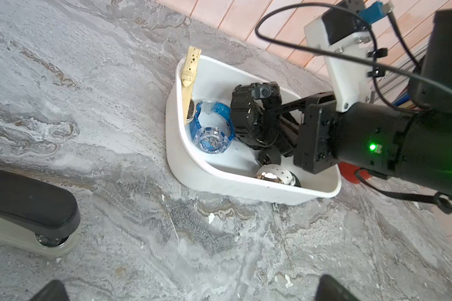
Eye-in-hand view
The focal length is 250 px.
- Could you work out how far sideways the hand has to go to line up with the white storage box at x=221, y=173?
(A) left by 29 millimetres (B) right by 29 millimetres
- B
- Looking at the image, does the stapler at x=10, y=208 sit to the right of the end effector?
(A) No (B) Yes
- A
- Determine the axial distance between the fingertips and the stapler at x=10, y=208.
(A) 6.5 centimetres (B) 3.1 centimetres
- A
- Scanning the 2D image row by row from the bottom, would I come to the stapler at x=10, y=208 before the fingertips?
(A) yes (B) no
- B
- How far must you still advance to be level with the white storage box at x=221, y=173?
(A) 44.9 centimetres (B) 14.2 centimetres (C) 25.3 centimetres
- B
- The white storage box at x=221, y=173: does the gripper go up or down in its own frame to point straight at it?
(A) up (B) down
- B
